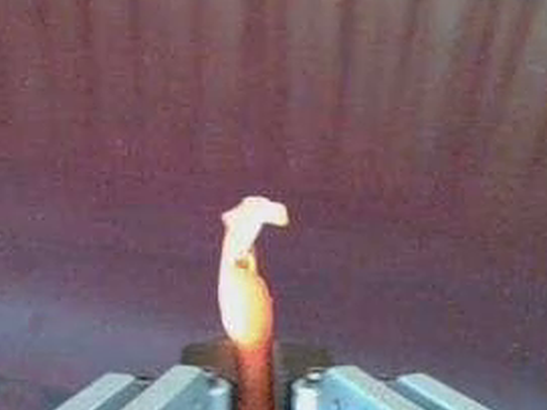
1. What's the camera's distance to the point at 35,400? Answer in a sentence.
From the lens, the point at 35,400 is about 0.215 metres away.
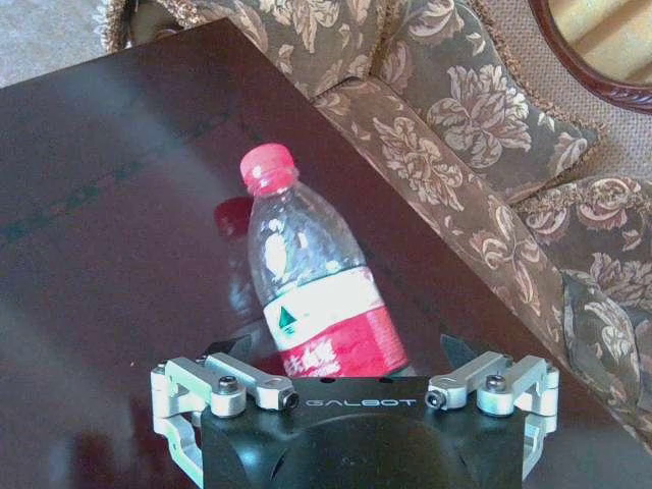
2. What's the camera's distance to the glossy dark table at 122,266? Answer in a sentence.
From the lens, the glossy dark table at 122,266 is about 0.215 metres away.
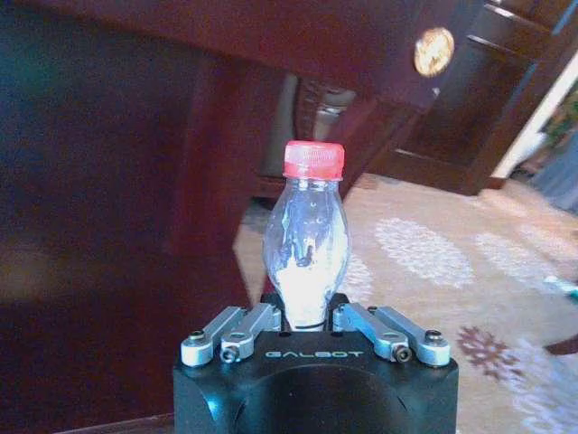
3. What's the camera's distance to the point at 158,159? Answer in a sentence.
From the lens, the point at 158,159 is about 0.706 metres away.
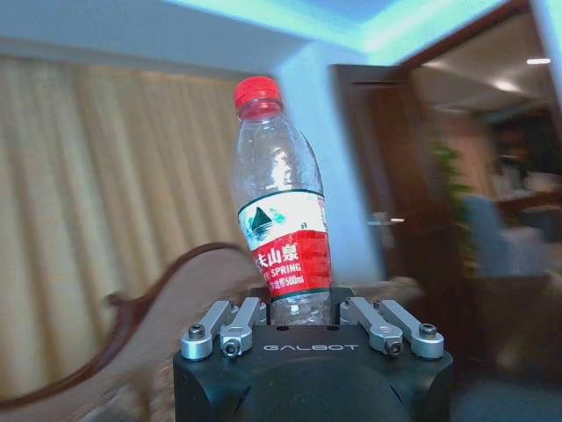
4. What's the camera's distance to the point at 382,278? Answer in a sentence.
From the lens, the point at 382,278 is about 2.251 metres away.
